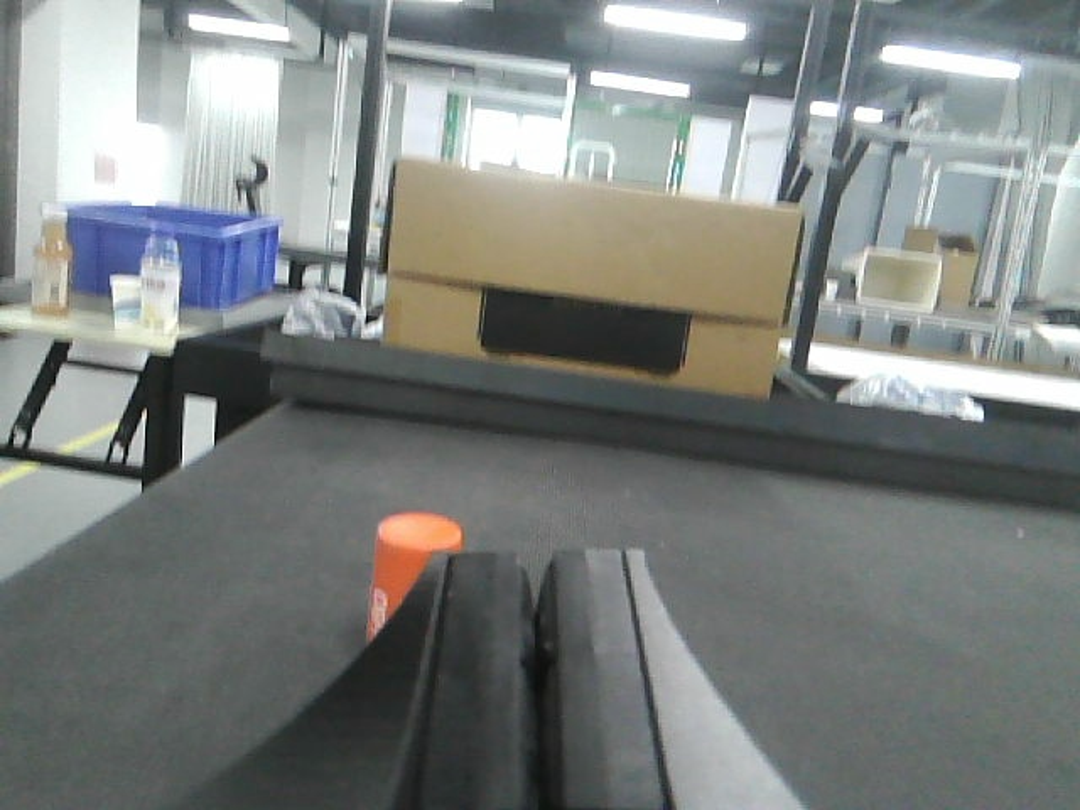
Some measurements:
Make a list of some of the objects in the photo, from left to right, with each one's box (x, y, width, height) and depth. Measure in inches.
clear plastic bottle: [32, 204, 41, 112], 58.0 in
blue plastic crate: [68, 204, 212, 105], 63.3 in
white paper cup: [110, 275, 32, 54], 57.8 in
clear plastic bottle: [140, 231, 42, 101], 55.3 in
orange cylinder: [366, 513, 98, 128], 16.6 in
cardboard box: [385, 160, 417, 237], 37.2 in

